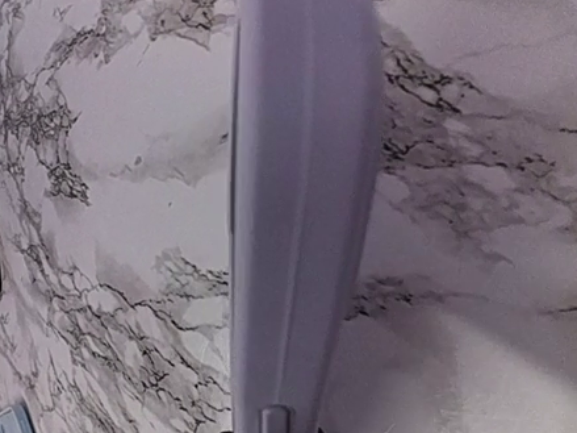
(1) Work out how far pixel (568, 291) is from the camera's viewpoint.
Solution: Approximately 99 millimetres.
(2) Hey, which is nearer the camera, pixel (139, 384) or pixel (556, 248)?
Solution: Pixel (556, 248).
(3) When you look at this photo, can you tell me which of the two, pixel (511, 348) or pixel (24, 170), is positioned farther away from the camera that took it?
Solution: Pixel (24, 170).
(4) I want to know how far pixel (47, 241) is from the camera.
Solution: Approximately 282 millimetres.
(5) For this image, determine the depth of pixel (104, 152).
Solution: Approximately 231 millimetres.
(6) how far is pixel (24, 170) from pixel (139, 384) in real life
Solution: Approximately 208 millimetres.
